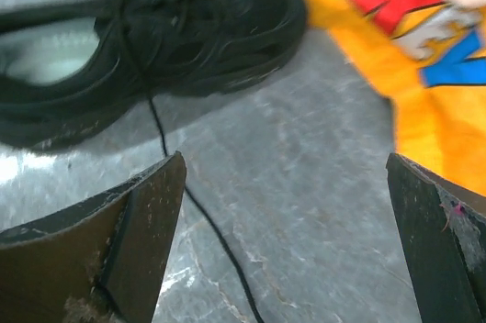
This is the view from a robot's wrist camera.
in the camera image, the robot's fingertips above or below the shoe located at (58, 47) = Below.
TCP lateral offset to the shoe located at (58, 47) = Left 16.4 cm.
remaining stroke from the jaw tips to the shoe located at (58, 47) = 12.5 cm.
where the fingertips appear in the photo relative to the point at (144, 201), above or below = Above.
